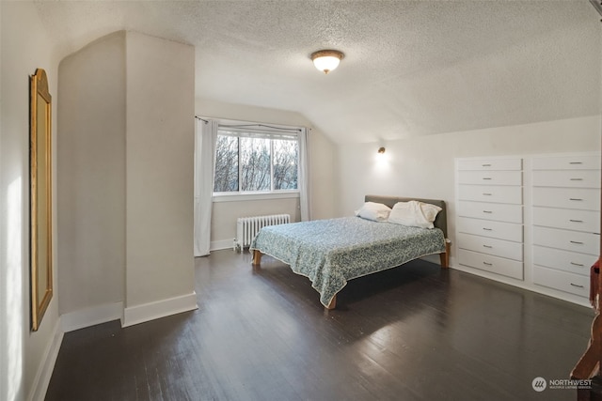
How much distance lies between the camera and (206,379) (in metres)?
1.88

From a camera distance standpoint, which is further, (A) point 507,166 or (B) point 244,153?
(B) point 244,153

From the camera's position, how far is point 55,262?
2.38 metres

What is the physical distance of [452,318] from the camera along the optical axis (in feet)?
8.75

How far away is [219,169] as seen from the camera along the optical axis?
510 centimetres

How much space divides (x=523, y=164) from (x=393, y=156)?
188 cm

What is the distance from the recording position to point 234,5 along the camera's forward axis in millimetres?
2137

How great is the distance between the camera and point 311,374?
194 cm

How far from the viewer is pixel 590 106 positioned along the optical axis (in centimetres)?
289

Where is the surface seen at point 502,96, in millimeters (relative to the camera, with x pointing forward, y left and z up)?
(3242, -2146, 1111)

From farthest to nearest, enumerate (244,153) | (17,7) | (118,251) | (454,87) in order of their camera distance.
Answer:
(244,153), (454,87), (118,251), (17,7)

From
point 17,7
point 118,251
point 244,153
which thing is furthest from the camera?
point 244,153

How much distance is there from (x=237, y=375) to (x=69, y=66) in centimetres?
269

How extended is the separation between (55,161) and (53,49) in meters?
0.82

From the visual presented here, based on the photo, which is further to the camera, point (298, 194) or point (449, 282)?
point (298, 194)

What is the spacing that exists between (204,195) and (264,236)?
1318mm

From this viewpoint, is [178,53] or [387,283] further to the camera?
[387,283]

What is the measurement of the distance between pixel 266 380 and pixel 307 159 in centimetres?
429

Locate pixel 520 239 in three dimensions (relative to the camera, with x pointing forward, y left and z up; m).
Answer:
(3.42, -2.47, -0.43)

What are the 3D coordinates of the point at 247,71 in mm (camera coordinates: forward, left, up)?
(3512, 612, 1485)

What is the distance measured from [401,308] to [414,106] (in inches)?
102

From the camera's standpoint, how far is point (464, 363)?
2037 millimetres

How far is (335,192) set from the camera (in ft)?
20.5
